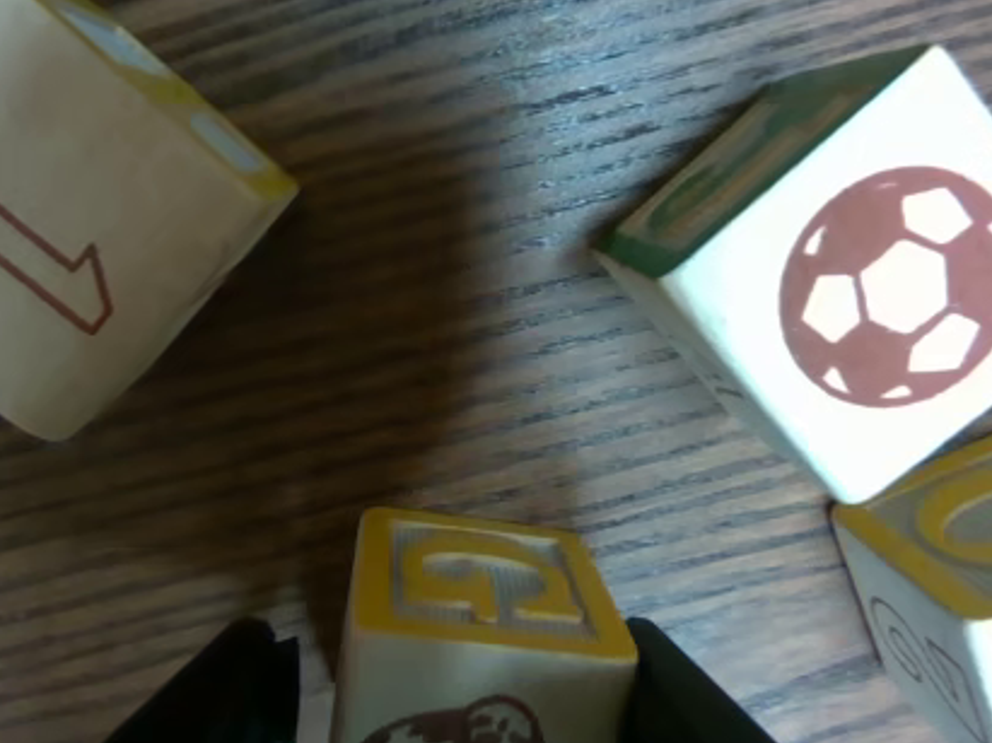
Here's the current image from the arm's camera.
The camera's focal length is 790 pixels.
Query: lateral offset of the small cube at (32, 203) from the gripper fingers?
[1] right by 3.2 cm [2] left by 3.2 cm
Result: 2
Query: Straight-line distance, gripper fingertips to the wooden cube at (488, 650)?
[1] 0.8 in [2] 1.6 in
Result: 1
